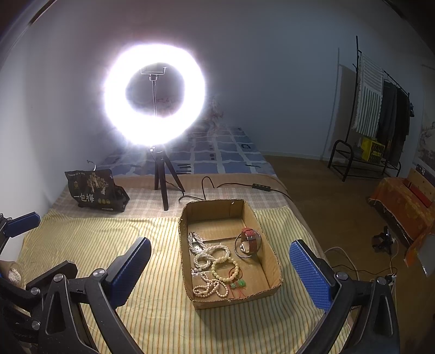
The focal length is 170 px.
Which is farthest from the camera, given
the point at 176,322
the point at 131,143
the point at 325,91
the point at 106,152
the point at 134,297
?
the point at 325,91

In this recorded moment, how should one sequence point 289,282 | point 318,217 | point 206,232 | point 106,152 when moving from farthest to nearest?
point 318,217 → point 106,152 → point 206,232 → point 289,282

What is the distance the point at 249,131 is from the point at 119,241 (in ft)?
5.416

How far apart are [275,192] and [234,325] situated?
1.578 feet

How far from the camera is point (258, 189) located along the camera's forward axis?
2.033 ft

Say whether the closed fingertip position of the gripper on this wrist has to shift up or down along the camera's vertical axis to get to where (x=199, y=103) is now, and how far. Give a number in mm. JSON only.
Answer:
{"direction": "up", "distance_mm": 261}

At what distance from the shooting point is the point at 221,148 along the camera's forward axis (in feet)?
3.388

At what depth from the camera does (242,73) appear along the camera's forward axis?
1360mm

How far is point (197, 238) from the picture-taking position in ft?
1.283

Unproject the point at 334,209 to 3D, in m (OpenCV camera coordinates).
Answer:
(0.901, 0.157, 1.071)

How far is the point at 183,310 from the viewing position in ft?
0.826

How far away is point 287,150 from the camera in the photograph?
1.850m

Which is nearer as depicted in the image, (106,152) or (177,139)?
(106,152)

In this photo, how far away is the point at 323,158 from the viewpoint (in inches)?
74.79

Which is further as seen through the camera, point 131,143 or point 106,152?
point 131,143

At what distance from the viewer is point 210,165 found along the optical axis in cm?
82.0

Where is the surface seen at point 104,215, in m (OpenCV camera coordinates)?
(-0.377, 0.086, 0.451)

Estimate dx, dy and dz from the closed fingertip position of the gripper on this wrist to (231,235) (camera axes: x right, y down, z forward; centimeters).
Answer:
(3.1, 8.3, 28.7)

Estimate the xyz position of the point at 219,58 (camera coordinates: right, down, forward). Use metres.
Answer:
(0.009, -1.270, 1.260)

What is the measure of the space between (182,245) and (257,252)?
0.174 metres

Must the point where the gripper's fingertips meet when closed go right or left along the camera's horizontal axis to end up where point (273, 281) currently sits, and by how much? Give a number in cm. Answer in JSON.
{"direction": "right", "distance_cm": 10.8}

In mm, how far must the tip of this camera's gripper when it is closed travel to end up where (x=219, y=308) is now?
231

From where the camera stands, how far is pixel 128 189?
582mm

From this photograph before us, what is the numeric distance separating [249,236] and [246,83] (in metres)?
1.593

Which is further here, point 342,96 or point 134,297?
point 342,96

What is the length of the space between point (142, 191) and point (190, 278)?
40.1cm

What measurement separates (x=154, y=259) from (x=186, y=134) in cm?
102.1
